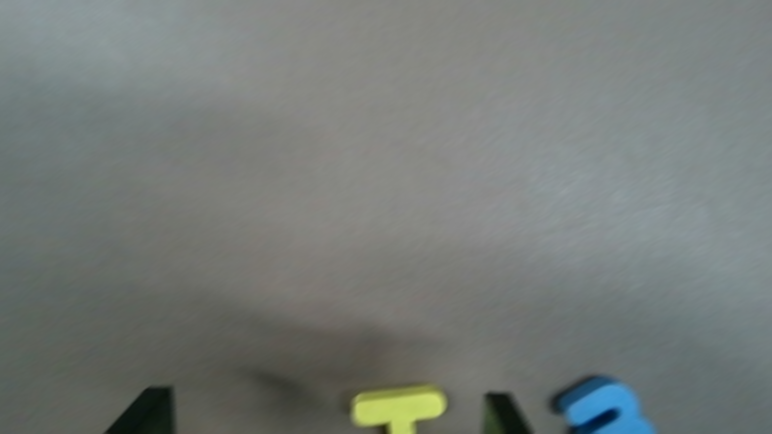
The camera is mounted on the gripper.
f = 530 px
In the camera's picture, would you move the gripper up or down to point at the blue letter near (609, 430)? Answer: Down
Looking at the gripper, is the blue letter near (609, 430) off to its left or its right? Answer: Right
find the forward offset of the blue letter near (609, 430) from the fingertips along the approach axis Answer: 1.7 cm
